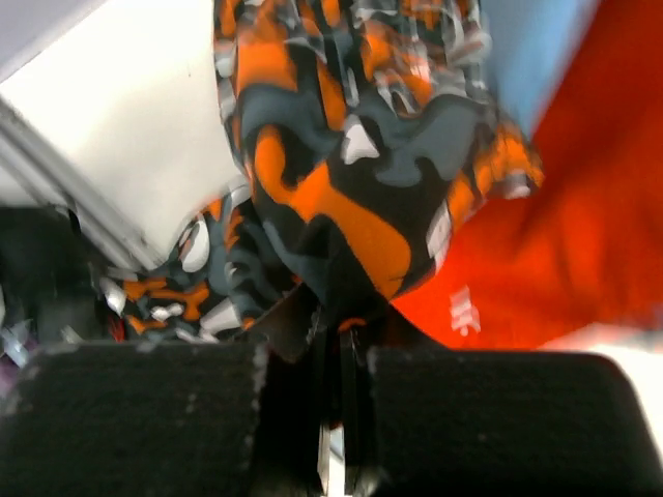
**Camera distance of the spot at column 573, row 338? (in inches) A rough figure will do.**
Around 9 inches

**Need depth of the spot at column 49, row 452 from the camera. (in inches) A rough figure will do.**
Around 1 inch

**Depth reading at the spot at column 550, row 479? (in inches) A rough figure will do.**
Around 1 inch

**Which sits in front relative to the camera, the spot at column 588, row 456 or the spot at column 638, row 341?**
The spot at column 588, row 456

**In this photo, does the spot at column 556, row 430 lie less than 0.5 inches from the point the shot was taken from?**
No

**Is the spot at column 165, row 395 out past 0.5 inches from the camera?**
Yes

